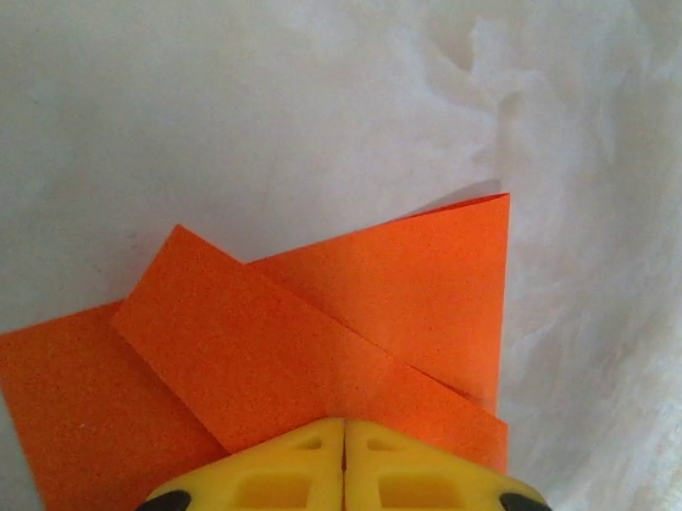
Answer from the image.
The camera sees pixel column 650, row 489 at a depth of 0.25 m.
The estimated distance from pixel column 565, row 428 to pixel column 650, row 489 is 0.14 m.
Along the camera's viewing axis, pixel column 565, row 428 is 0.16 m out.
